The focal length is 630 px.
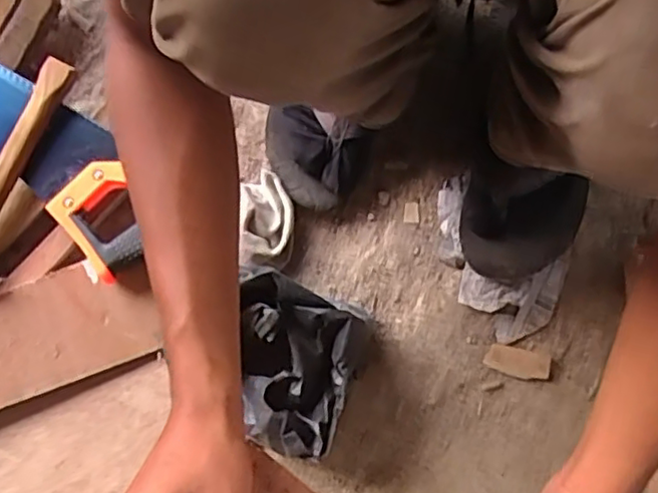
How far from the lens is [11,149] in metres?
0.605

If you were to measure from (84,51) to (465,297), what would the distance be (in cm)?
48.0

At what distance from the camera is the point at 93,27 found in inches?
27.26

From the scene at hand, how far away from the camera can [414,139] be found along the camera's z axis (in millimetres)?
663

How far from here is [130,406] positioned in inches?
24.23

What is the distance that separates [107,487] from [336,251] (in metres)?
0.318

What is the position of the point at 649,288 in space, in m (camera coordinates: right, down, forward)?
(0.206, 0.027, 0.408)

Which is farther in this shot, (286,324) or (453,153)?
(453,153)

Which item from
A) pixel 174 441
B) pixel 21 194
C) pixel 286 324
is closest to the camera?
pixel 174 441

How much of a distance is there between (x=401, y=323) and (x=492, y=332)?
9.0 cm

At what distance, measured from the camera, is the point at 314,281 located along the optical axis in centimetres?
64.5

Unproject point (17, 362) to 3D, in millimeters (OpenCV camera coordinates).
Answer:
(-295, 110, 601)

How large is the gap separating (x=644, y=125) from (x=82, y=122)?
54.6 cm

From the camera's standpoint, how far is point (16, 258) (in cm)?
62.8

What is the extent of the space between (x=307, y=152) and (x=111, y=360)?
0.277 metres

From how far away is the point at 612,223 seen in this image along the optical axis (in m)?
0.641

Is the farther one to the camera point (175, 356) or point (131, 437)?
point (131, 437)

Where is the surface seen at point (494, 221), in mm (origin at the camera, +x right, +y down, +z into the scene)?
(158, -24, 608)

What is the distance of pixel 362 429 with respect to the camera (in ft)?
2.016

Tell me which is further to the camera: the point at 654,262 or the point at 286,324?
the point at 286,324

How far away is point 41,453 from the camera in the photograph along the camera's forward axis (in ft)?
2.006

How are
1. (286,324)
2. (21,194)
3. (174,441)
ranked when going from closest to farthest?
1. (174,441)
2. (286,324)
3. (21,194)

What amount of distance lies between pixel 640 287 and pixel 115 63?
1.214ft
